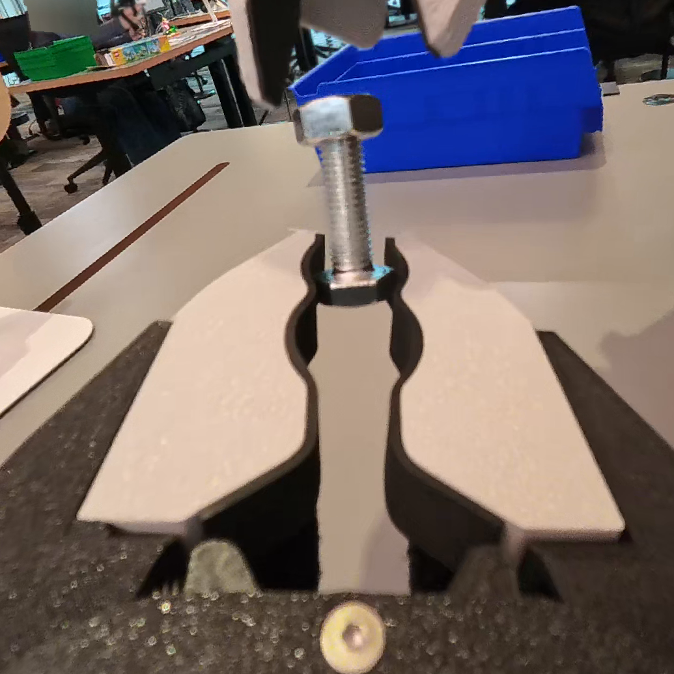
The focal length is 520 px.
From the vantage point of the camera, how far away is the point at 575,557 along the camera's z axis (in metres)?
0.063

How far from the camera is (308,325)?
0.338ft

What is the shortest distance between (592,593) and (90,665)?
0.166ft

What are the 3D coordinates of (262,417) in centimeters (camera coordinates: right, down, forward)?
(-1.0, 1.1, 7.9)

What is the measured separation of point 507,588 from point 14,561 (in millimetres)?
55

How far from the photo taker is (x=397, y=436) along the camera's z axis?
7.6 centimetres

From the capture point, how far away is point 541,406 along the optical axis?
80 millimetres

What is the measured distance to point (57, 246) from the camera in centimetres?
58.5

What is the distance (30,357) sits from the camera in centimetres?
40.5

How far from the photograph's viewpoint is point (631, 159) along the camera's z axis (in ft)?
1.467

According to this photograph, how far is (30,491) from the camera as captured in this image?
70 millimetres

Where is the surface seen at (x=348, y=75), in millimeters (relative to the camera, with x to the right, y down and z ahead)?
(16, -324, 608)

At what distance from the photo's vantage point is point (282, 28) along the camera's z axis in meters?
0.119

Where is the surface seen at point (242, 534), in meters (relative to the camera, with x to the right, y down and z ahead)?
(-0.012, 0.025, 0.072)
